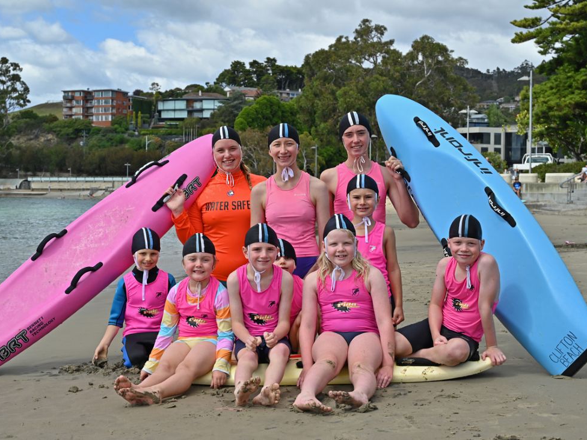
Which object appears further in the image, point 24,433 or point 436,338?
point 436,338

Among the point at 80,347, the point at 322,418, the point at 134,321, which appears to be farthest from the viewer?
the point at 80,347

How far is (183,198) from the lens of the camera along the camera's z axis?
209 inches

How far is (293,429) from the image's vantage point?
10.9ft

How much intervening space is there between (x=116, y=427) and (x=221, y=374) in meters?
0.78

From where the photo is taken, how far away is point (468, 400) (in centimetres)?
368

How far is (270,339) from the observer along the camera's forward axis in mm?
4115

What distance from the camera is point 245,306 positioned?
425cm

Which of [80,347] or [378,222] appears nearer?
[378,222]

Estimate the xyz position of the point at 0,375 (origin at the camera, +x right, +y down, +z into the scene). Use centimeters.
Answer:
(-219, 116, 518)

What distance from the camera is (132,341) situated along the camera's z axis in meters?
4.77

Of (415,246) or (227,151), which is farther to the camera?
(415,246)

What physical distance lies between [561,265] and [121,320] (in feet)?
10.2

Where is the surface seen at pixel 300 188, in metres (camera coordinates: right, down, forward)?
(0.05, -0.21, 4.56)

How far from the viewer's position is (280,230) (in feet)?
14.9

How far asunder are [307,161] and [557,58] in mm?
26176

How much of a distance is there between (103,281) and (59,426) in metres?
2.14

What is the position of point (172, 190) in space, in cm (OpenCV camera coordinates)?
(-92, -23, 532)

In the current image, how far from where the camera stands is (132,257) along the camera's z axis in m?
5.72

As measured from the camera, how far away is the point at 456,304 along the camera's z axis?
428 centimetres

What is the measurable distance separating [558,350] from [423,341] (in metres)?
0.82

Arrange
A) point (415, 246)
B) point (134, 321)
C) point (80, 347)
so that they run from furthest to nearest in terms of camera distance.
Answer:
point (415, 246) > point (80, 347) > point (134, 321)

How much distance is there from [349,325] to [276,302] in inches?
18.2
